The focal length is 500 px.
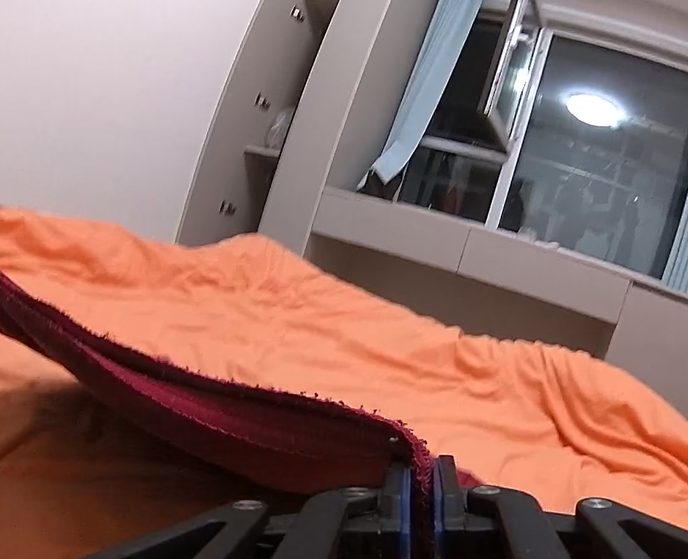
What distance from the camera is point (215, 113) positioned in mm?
2296

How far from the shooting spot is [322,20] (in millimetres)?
2629

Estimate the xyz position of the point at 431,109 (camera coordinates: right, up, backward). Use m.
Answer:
(0.427, 0.895, -2.526)

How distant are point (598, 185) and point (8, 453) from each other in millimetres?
2947

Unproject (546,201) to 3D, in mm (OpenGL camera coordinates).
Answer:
(1130, 468, -2713)

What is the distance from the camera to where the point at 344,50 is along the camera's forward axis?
2318 mm

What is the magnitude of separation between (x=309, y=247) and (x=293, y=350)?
1325 millimetres

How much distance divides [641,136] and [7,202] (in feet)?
10.205

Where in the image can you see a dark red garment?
(250, 413)

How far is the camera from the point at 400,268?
2.288m

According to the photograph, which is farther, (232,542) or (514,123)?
(514,123)

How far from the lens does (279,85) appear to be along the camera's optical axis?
8.516 ft

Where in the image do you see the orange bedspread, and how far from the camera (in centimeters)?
(415, 337), 118.5 centimeters

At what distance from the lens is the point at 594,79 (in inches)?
101.25

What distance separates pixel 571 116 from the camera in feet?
8.768

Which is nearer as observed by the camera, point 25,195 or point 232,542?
point 232,542

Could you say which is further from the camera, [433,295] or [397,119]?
[397,119]

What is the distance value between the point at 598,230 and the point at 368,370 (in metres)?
2.143

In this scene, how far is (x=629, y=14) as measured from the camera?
2.265 meters
